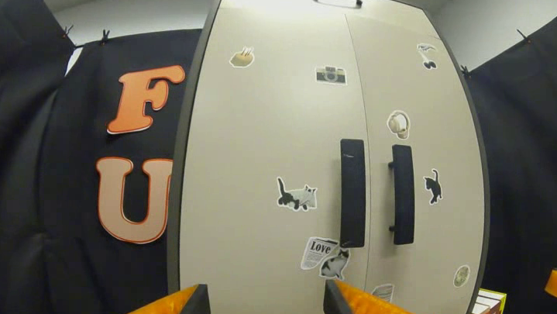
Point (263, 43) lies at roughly 38.3 cm from the camera.
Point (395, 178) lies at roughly 27.7 cm from the camera.
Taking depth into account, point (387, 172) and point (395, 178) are 4.5 cm apart.
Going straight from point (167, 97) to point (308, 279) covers 81.7 cm.
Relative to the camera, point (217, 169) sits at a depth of 31.3 cm.
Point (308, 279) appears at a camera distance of 27.6 cm.
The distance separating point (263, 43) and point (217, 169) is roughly 25.4 cm.
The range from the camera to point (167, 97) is 81.6 cm.
